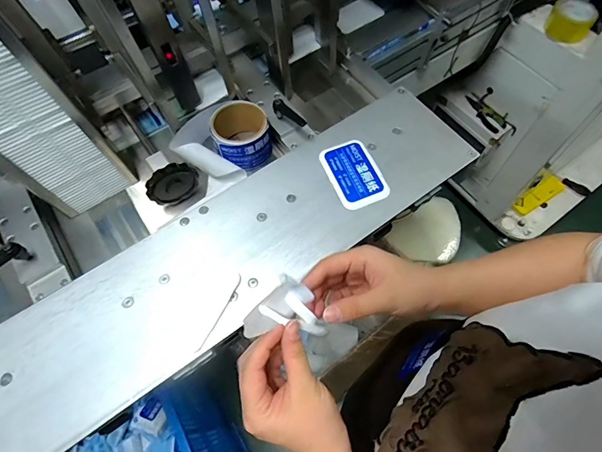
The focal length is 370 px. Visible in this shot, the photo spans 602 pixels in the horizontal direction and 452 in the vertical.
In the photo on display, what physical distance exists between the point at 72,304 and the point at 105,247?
0.11 meters

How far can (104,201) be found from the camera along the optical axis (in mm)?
603

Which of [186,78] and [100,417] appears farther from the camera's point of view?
[186,78]

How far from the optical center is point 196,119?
0.59 meters

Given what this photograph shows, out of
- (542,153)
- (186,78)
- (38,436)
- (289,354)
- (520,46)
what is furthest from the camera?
(542,153)

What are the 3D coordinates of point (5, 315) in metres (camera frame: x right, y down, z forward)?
(-0.396, 0.121, 0.526)

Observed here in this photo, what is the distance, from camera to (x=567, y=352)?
220 millimetres

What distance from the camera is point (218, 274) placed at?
491 millimetres

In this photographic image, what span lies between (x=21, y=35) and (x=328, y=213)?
1.481 ft

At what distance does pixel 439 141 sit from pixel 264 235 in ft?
1.01

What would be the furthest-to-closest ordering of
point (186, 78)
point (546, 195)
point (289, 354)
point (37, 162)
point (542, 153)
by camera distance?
point (546, 195)
point (542, 153)
point (186, 78)
point (37, 162)
point (289, 354)

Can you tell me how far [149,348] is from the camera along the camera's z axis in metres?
0.46

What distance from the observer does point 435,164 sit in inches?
21.52

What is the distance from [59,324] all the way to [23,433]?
0.388ft

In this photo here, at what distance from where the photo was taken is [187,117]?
67.7 cm

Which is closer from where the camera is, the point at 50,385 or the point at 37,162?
the point at 50,385

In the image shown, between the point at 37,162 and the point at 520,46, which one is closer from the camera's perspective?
the point at 37,162

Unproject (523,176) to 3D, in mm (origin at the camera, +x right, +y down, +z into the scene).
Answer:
(755, -167, 1190)

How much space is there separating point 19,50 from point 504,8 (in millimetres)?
934

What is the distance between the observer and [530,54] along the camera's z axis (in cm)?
89.6

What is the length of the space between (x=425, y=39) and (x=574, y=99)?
44.3cm

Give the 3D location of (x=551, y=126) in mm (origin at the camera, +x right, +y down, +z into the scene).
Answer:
(702, -279, 980)

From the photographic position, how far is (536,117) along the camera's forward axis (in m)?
0.99
